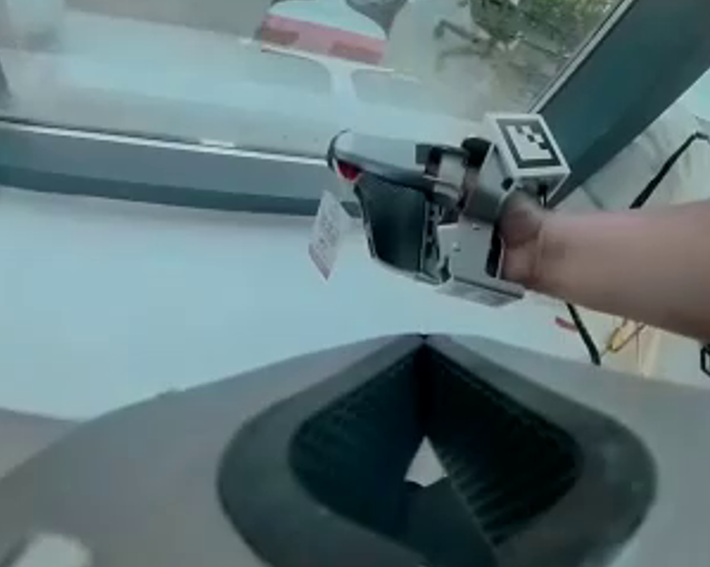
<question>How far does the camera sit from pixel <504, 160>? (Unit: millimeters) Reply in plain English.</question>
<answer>It's roughly 244mm from the lens.</answer>
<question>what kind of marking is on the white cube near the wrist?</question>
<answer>a black and white square marker pattern</answer>
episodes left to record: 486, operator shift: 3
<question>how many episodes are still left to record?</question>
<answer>486 episodes</answer>
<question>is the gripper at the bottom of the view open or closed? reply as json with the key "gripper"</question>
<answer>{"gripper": "open"}</answer>
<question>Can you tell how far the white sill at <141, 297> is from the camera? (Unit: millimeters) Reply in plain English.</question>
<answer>Its depth is about 469mm.</answer>
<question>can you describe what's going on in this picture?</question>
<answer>a gripper with dark ribbed fingers is in the foreground, over a pale, smooth surface next to a window. a bare arm reaches in from the right, with a dark and silver device at the end of it that has a marker cube on top. some greenery and a red and white shape show through the glass.</answer>
